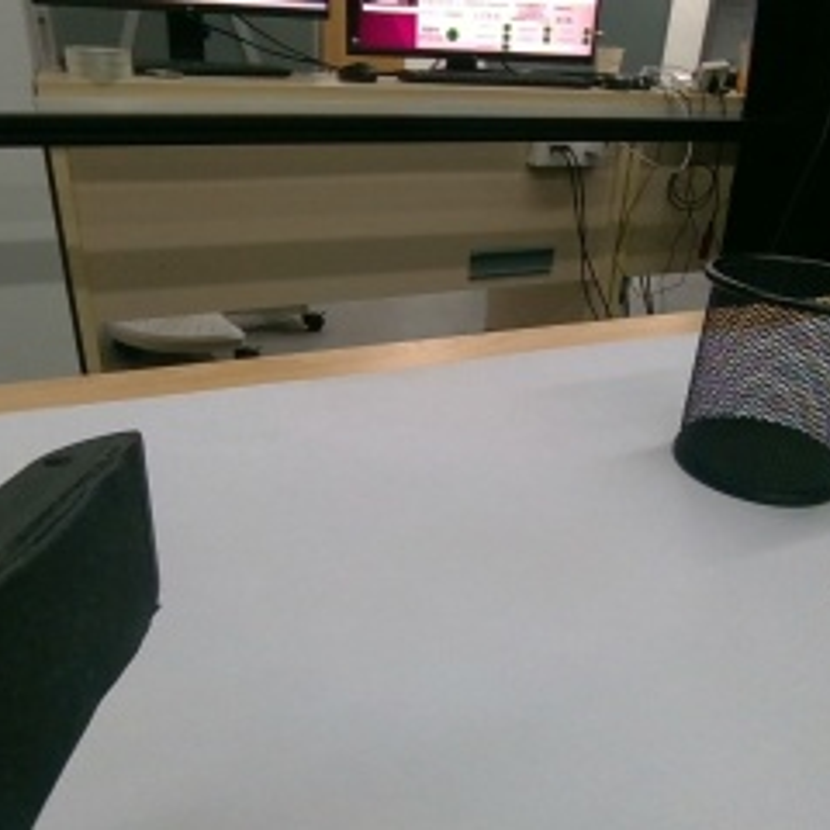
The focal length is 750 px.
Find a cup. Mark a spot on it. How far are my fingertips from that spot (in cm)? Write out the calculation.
Where the fingertips would meet: at (483, 465), depth ~ 11.4 cm
Cup: at (804, 316), depth ~ 31.3 cm
Forward = object depth - fingertip depth = 31.3 - 11.4 = 19.9 cm
Right of the fingertips ~ 15.1 cm
Down from the fingertips ~ -4.9 cm
Straight-line distance = sqrt(forward**2 + right**2 + down**2) = sqrt(19.9**2 + 15.1**2 + (-4.9)**2) = 25.5 cm
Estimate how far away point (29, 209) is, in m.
1.25
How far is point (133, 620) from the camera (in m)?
0.09
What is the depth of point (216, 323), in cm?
202.7
